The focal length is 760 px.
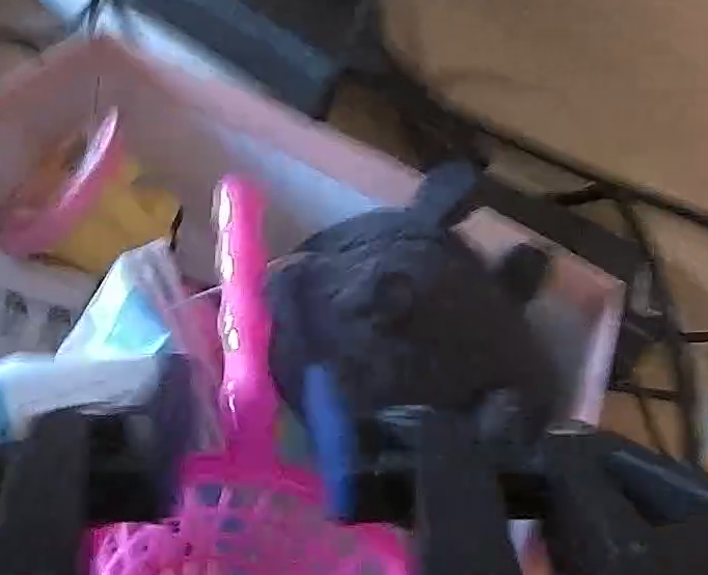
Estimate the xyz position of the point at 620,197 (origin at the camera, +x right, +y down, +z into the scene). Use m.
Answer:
(0.114, -0.036, 0.319)

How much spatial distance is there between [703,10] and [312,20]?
16.8 centimetres

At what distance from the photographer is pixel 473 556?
6.9 centimetres

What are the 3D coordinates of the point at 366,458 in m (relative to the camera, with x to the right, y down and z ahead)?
(0.002, 0.022, 0.099)

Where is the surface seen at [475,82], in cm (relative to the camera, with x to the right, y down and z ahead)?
(5.8, -9.4, 35.4)

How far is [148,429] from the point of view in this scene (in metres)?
0.094

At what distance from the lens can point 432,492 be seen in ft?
0.265

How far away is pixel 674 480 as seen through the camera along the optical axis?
84 mm

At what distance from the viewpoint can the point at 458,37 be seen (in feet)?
1.148

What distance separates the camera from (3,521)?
0.067 meters

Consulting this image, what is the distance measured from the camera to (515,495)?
89 millimetres

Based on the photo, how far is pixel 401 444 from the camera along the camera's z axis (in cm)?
9.9

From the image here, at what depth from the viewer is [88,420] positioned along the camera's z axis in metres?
0.091
